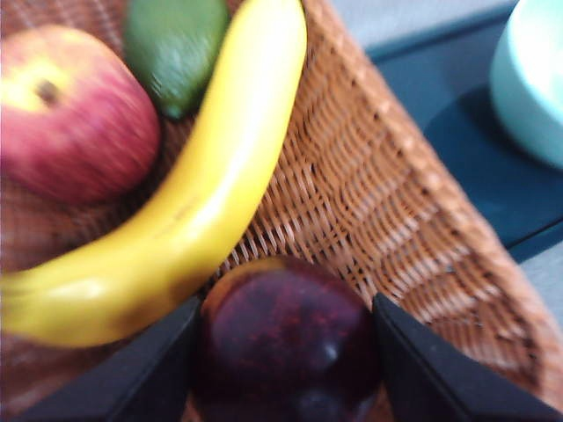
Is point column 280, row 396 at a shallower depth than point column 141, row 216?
yes

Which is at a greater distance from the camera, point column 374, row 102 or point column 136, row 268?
The more distant is point column 374, row 102.

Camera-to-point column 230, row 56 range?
19 centimetres, roughly.

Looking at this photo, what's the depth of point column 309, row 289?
Close to 11 centimetres.

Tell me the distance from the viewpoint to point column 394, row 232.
18 centimetres.

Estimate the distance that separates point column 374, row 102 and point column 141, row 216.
About 11 centimetres, straight-line.

